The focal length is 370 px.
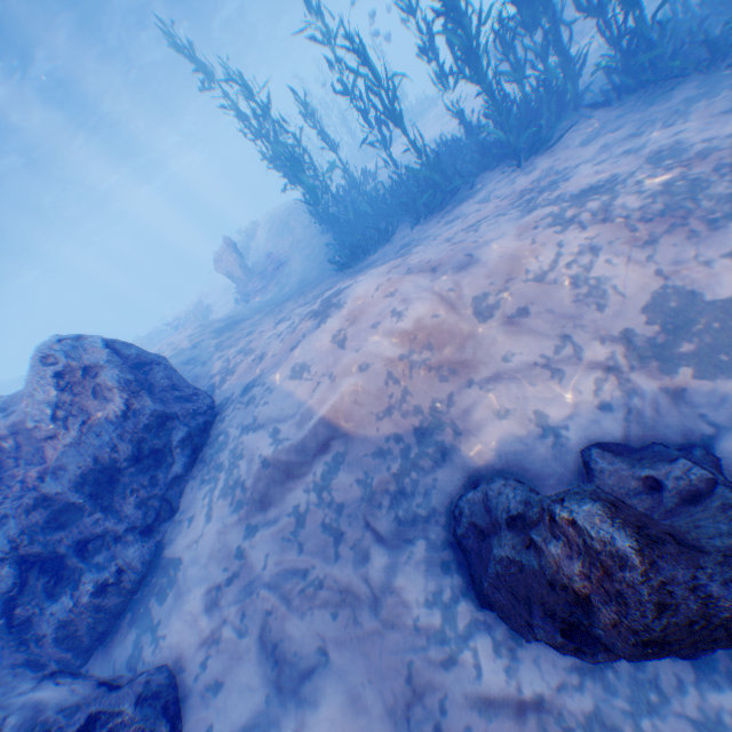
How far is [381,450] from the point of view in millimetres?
4699

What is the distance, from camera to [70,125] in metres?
22.1

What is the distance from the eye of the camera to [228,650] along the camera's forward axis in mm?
4195

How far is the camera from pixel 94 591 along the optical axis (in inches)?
199

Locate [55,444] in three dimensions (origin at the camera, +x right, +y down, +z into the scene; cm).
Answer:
(-483, 122, 570)

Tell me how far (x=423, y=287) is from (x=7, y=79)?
21.9 metres

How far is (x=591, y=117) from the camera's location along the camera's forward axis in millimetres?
8117

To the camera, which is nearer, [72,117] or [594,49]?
[594,49]

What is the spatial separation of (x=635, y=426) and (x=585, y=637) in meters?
2.21

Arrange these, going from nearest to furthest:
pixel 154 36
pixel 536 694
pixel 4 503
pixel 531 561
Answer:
1. pixel 531 561
2. pixel 536 694
3. pixel 4 503
4. pixel 154 36

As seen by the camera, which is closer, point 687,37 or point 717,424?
point 717,424

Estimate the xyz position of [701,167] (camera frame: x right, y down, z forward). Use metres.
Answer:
(4.41, -2.61, 4.80)

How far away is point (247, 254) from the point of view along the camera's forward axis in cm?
2394

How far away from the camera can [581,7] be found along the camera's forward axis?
7.11m

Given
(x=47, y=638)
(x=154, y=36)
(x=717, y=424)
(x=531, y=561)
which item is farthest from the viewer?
(x=154, y=36)

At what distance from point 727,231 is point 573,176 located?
3.10 m

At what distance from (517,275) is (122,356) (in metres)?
7.11

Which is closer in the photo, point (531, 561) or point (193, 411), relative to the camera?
point (531, 561)

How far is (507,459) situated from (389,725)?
110 inches

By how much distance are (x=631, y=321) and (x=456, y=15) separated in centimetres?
770

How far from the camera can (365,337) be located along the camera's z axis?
18.3 feet

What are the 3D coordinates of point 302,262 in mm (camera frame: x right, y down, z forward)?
(-2573, -4196, 14836)

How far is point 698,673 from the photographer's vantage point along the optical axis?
2.84 m
